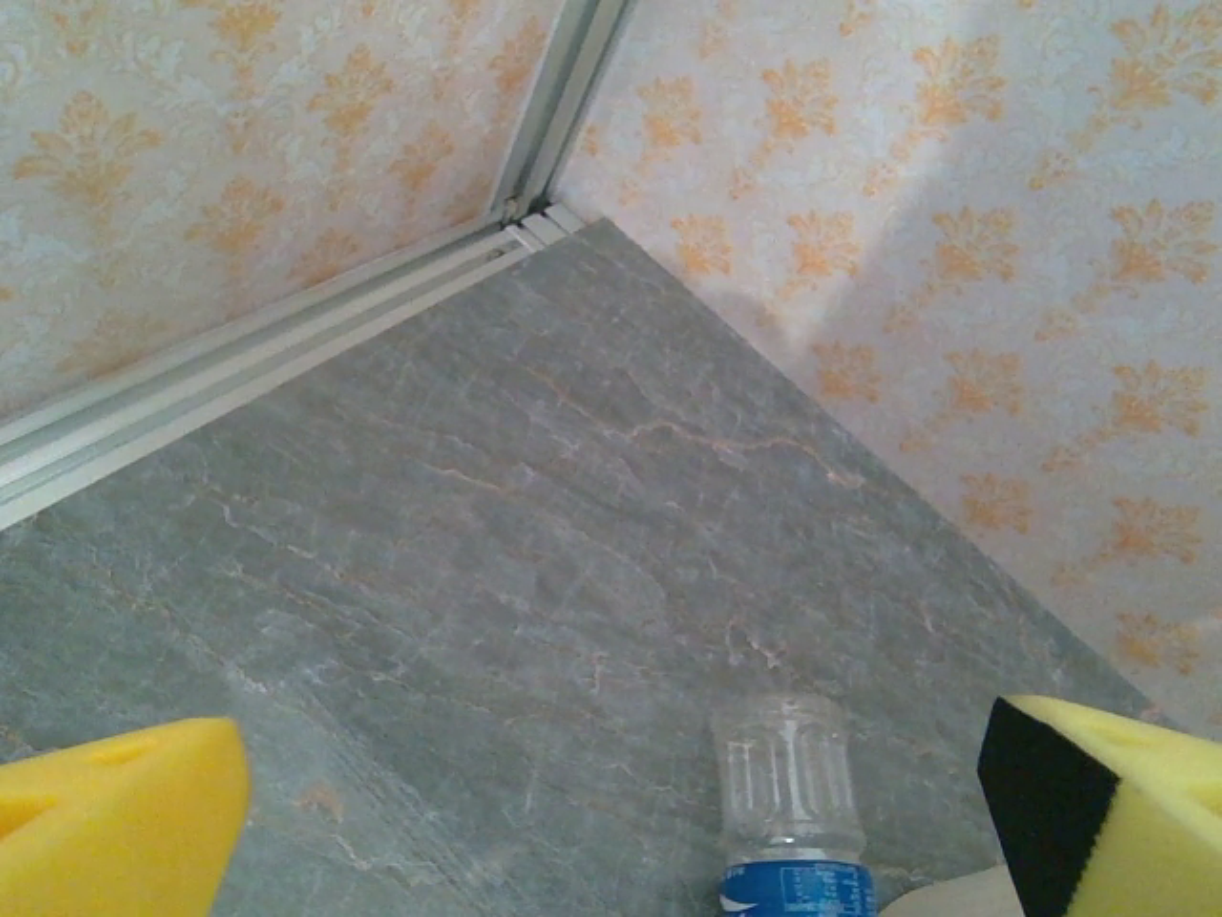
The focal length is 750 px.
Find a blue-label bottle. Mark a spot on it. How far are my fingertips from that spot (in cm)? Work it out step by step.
Where the fingertips would meet: at (611, 738), depth: about 9.4 cm
Blue-label bottle: at (795, 812), depth: about 32.0 cm
Forward = object depth - fingertip depth = 32.0 - 9.4 = 22.6 cm
Right of the fingertips: about 8.2 cm
Down from the fingertips: about 11.6 cm
Distance = sqrt(forward^2 + right^2 + down^2) = sqrt(22.6^2 + 8.2^2 + 11.6^2) = 26.7 cm
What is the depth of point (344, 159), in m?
0.438
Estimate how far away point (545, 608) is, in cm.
38.7
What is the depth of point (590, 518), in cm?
43.0
